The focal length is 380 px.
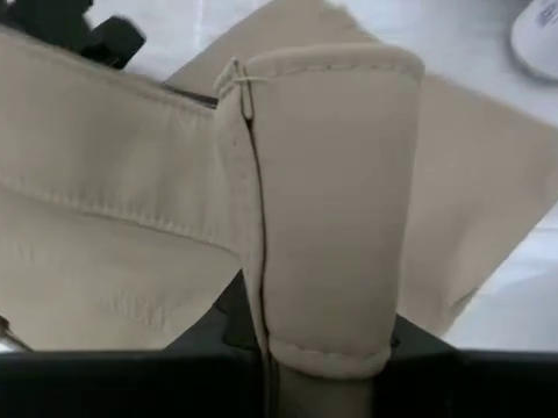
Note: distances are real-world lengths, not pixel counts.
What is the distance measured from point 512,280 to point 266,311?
11.24 inches

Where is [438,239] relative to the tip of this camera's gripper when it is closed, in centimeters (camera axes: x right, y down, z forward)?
(11.3, 0.4, 17.4)

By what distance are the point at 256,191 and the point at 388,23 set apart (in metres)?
0.335

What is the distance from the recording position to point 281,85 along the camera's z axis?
0.209ft

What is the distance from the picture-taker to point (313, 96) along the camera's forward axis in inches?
2.47

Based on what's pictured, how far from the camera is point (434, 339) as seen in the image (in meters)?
0.063

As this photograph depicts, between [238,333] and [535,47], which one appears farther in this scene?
[535,47]

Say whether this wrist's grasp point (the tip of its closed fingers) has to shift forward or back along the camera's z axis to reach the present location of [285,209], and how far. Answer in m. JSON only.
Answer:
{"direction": "back", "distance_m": 0.044}

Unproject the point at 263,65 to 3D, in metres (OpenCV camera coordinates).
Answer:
(-0.003, -0.024, 0.064)

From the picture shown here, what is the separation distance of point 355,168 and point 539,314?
11.70 inches

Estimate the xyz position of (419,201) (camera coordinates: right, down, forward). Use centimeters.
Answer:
(10.4, -0.6, 28.8)

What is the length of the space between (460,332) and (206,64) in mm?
277

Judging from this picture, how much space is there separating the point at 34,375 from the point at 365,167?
0.052m

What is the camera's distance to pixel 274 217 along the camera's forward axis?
0.066m

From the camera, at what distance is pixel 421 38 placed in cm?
34.2

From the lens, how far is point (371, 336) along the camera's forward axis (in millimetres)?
63

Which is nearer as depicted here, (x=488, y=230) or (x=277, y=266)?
(x=277, y=266)

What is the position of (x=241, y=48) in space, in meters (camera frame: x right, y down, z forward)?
(-0.031, -0.131, 0.306)

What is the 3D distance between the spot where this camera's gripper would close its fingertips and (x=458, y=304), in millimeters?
216

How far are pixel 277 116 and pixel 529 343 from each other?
30.0 centimetres

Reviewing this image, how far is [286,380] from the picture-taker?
65 mm

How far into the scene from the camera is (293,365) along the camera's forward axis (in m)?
0.064

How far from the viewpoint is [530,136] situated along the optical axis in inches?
12.66

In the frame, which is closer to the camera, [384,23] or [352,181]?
[352,181]

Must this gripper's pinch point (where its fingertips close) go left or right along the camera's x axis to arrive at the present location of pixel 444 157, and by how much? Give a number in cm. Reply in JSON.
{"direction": "right", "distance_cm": 12.6}
